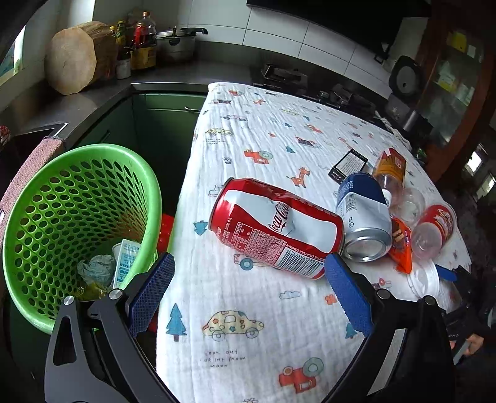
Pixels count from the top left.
The real width of the dented red Coca-Cola can is roughly 6.3 cm.
Between the yellow-orange cup and the dented red Coca-Cola can, the object deeper in the scene is the yellow-orange cup.
The black card lies at roughly 30.4 cm from the camera.
The table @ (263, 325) appears at a camera distance of 14.1 cm.
